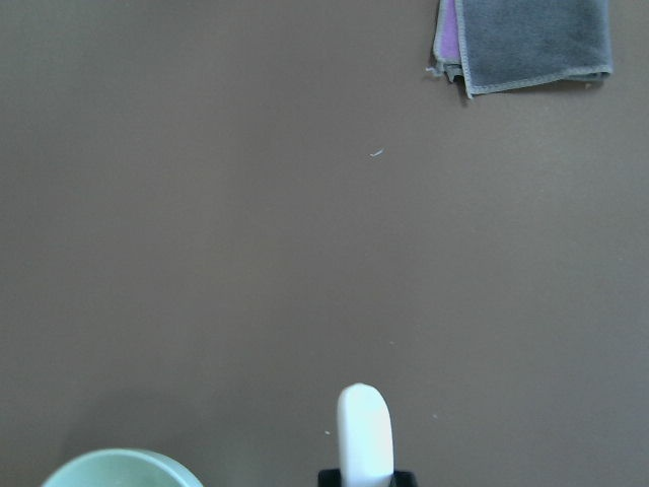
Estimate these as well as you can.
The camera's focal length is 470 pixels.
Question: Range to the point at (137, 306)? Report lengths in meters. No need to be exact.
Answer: 0.37 meters

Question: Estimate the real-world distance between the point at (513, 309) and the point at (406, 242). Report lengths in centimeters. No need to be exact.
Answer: 9 centimeters

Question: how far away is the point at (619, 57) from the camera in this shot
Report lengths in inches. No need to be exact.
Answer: 14 inches

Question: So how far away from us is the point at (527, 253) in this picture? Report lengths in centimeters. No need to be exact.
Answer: 34 centimeters

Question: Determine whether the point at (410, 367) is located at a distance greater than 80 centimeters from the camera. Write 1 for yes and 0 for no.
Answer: 0

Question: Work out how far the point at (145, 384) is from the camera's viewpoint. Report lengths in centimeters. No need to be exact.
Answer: 36 centimeters

